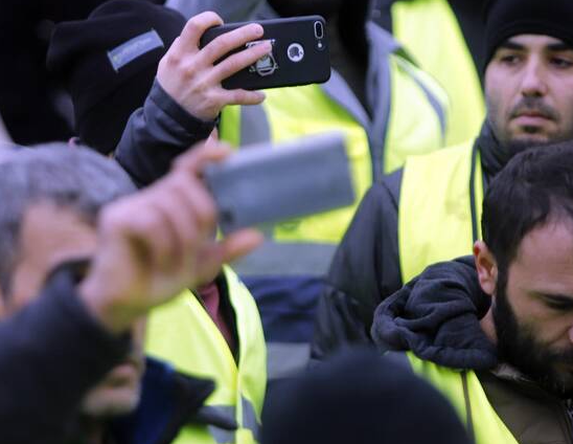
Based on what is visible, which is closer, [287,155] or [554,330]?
[287,155]

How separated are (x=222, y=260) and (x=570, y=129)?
402 cm

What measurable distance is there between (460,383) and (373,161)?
2.98 meters

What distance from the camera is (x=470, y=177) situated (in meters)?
7.79

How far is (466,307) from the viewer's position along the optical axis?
633cm

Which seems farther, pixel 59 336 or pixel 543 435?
pixel 543 435

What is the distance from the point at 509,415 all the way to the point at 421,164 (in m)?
1.77

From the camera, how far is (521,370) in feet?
20.2

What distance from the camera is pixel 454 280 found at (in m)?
6.51

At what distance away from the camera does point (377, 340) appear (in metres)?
6.31

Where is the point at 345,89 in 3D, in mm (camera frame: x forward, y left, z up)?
(9120, -154, 344)

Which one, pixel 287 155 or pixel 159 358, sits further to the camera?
pixel 159 358

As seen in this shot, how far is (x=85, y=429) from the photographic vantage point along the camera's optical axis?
465cm

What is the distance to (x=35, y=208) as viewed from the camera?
4.67 m

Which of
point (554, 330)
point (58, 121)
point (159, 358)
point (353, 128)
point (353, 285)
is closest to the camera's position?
point (159, 358)

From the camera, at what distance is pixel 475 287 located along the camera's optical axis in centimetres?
658

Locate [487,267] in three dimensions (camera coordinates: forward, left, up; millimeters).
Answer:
(6433, -369, -83)

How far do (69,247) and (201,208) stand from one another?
0.84 meters

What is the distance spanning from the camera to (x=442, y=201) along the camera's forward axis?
7.67m

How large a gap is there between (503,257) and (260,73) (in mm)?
597

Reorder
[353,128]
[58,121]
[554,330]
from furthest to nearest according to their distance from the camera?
1. [58,121]
2. [353,128]
3. [554,330]

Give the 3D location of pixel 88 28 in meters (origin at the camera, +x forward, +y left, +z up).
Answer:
(7.35, 0.42, 0.40)

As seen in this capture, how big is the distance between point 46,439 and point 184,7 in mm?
4403
